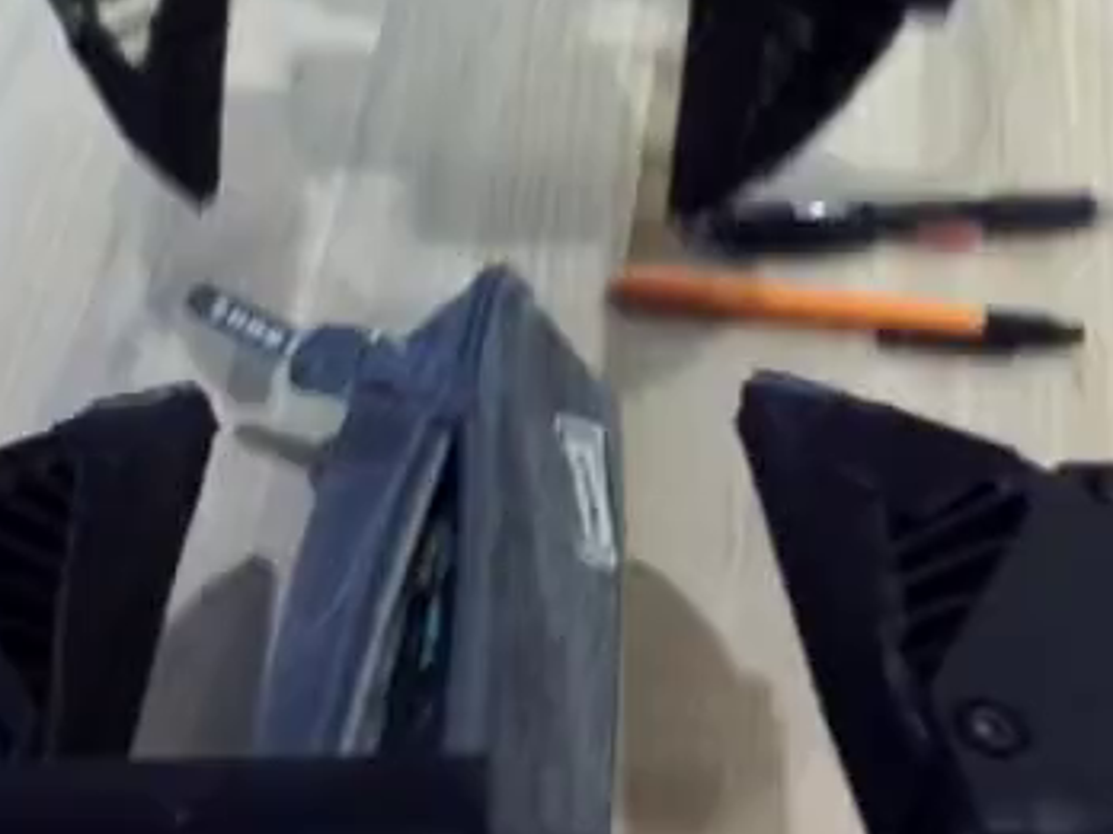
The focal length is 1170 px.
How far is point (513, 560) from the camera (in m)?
0.241
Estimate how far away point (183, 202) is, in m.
0.358
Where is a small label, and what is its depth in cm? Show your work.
Position in the image: (580, 436)
Edge pixels: (580, 421), (595, 567)
Size in pixels = √((595 - 580)² + (567 - 421)²) = 147 px
Actual size ≈ 3.7 cm
Distance from the camera = focal length · actual size / size in pixels = 1170 · 3.7 / 147 = 29.4 cm
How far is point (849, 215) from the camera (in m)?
0.368
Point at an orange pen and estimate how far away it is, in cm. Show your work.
Position in the image: (654, 289)
Edge pixels: (612, 282), (1075, 342)
Size in pixels = √((1075 - 612)² + (342 - 282)²) = 467 px
Actual size ≈ 14.5 cm
Distance from the camera = focal length · actual size / size in pixels = 1170 · 14.5 / 467 = 36.3 cm
